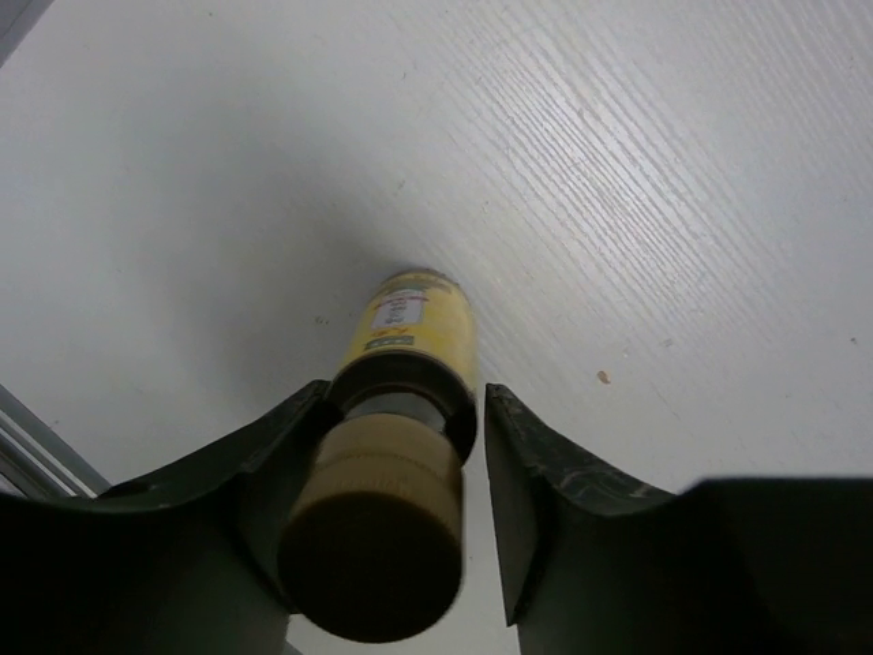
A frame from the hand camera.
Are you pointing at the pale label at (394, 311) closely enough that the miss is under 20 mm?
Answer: yes
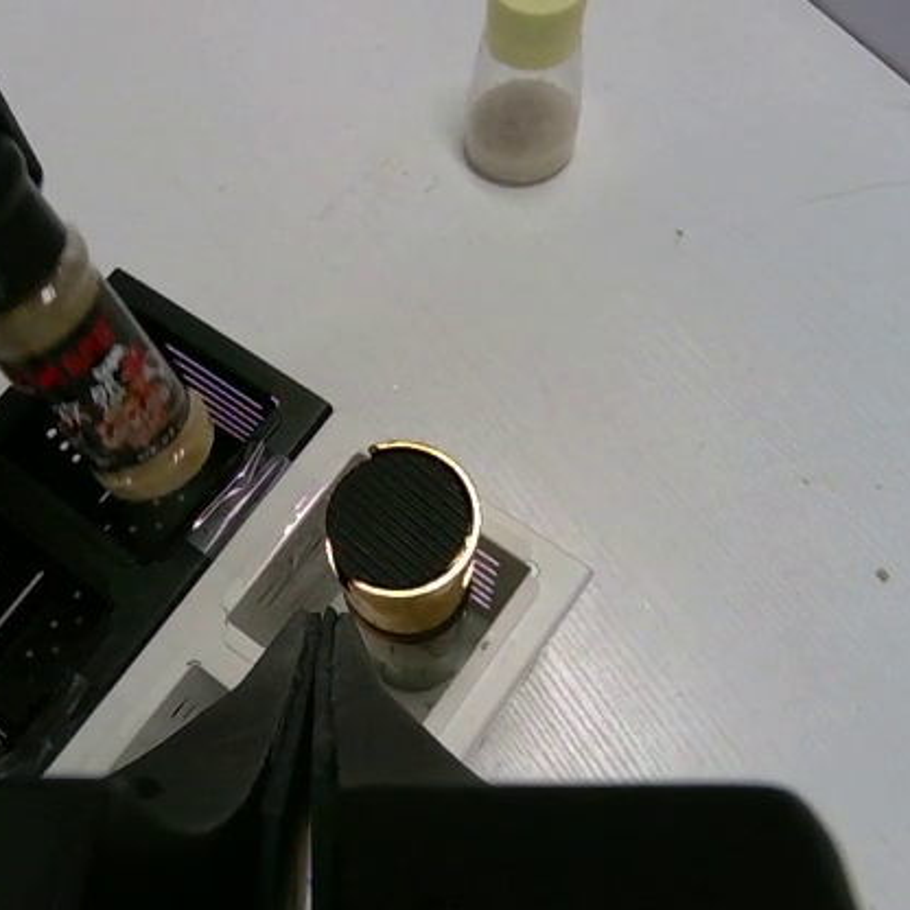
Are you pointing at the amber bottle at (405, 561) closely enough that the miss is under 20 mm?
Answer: no
